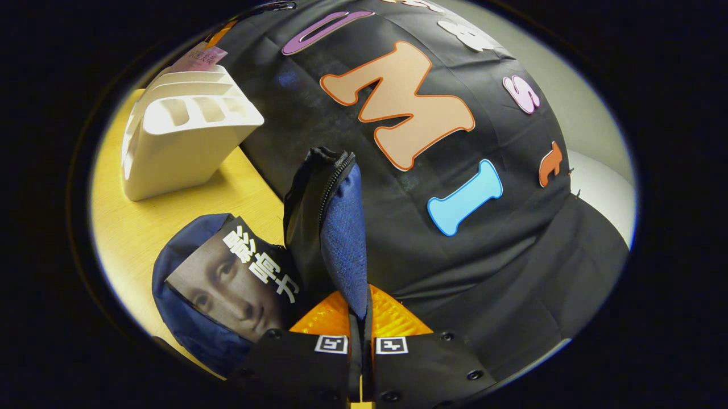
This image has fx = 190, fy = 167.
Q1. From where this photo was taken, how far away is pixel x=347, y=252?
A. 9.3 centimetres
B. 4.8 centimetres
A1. A

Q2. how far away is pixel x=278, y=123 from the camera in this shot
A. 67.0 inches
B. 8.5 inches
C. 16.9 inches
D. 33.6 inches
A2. C

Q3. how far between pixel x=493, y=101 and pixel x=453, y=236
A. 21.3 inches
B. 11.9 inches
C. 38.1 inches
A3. A

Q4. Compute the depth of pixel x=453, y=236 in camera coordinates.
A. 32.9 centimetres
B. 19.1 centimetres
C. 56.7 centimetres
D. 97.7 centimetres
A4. C

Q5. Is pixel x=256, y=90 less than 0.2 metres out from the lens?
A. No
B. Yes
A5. A

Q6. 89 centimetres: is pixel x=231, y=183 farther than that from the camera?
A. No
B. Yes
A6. A

